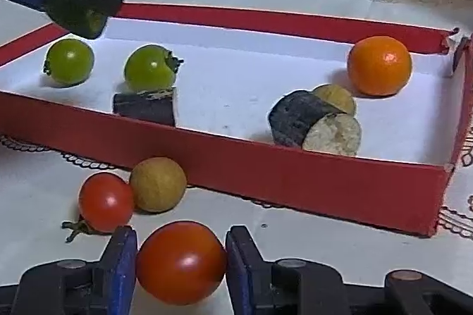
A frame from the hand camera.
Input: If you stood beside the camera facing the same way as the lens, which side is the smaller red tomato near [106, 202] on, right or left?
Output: left
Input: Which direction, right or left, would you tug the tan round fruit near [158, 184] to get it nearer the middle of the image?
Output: right
